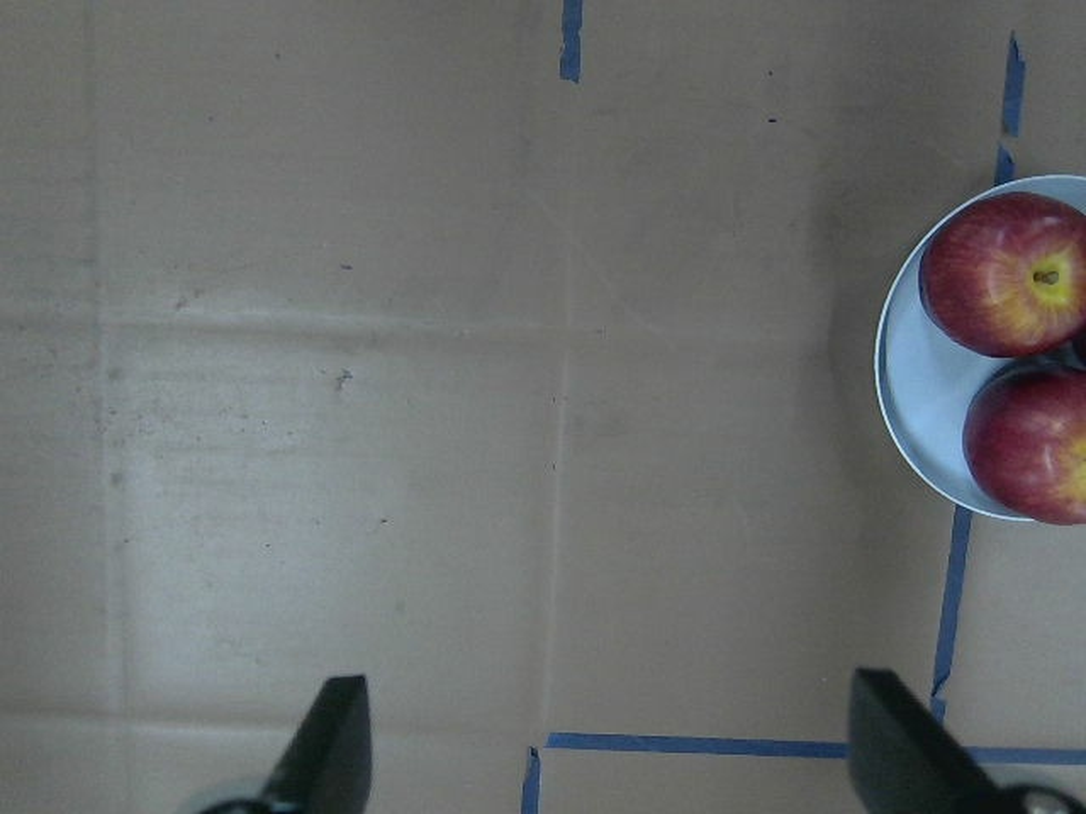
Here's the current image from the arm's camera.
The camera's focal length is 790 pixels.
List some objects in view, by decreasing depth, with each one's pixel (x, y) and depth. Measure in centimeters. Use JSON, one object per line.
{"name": "white bowl", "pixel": [927, 382], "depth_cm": 42.9}
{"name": "red apple", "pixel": [1025, 436], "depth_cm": 38.2}
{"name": "red apple", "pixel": [1005, 275], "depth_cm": 35.9}

